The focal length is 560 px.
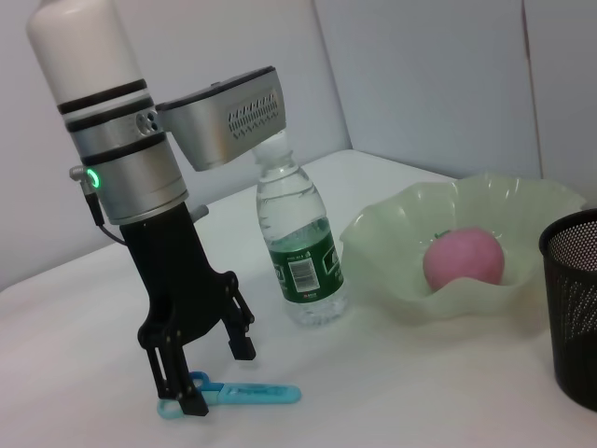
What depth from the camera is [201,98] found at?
34.3 cm

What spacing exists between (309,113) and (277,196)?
0.500 metres

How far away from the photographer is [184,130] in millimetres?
349

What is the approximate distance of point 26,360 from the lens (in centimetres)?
61.0

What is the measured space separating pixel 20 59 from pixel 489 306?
0.680 metres

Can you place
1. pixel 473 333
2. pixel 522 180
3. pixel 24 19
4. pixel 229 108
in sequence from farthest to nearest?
pixel 24 19, pixel 522 180, pixel 473 333, pixel 229 108

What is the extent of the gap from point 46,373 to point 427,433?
0.396 metres

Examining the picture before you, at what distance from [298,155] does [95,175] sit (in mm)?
633

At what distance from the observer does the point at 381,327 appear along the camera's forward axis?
49.4cm

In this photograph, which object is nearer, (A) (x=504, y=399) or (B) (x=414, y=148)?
(A) (x=504, y=399)

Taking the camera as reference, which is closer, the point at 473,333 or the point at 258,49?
the point at 473,333

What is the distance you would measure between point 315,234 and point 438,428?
0.609 ft

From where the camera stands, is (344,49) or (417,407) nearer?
(417,407)

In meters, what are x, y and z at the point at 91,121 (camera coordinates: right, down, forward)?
(-0.126, -0.061, 0.337)

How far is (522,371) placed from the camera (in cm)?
40.3

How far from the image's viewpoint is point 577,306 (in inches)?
12.87

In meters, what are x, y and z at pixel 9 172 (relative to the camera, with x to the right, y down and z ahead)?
(-0.413, -0.075, 0.799)

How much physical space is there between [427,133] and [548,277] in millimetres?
455

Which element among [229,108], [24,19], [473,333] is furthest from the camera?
[24,19]

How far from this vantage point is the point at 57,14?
318mm

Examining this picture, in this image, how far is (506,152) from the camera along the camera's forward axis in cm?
65.4

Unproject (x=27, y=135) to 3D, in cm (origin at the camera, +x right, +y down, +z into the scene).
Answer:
(-38.7, -12.5, 79.6)

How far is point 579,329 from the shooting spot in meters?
0.334
